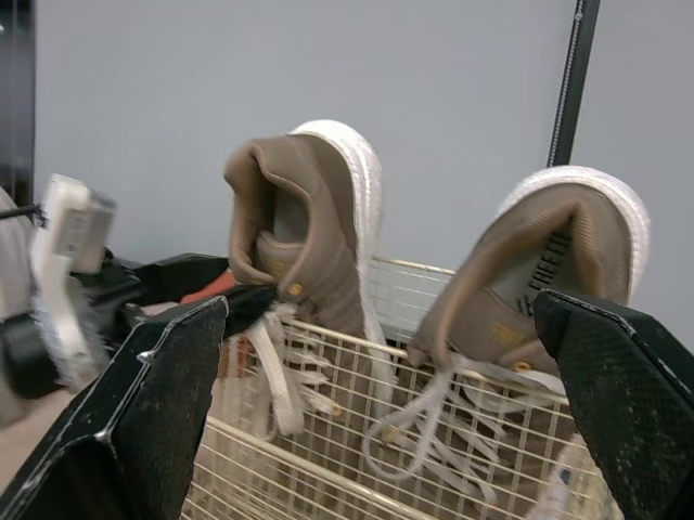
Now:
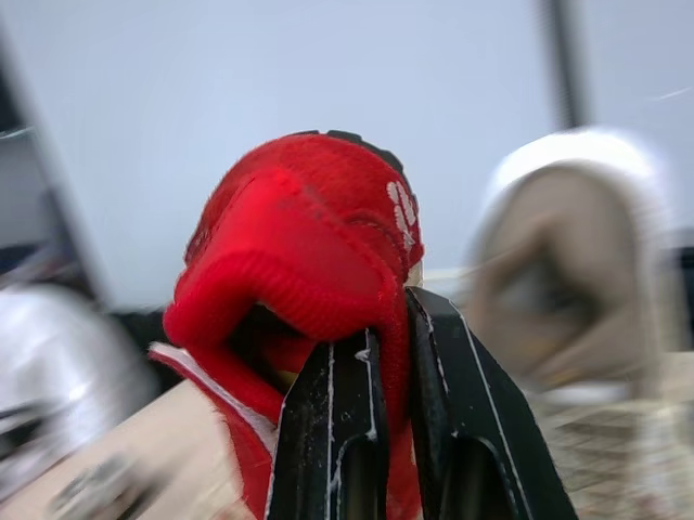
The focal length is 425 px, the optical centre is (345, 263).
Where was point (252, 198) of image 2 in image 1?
moved
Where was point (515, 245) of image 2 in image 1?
[511, 232]
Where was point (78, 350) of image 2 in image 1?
out of view
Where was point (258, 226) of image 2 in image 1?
moved
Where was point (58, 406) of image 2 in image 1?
out of view
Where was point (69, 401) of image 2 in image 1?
out of view
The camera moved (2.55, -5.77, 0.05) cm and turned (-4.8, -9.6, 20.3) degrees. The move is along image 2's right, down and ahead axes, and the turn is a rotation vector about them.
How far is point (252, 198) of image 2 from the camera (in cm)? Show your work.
Same point in image 1: it moved, so can't triangulate
Depth ≈ 7.8 cm
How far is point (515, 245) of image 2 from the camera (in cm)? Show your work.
Same point in image 1: (511, 232)
Lens distortion: small
With the camera's turn undone = (511, 232) rotated by (4.8, 9.6, -20.3) degrees = (571, 118)
Disparity in y = 118 − 245 = -127 px
Pixels from centre = 118 − 263 = -145 px
Depth = (focal length × move down − pixels from centre × move ahead) ÷ disparity = (425 × (-5.77) − (-145) × 0.05) ÷ (-127) = (-2452.25 − (-7.25)) ÷ (-127) = -2445 ÷ (-127) = 19.3 cm
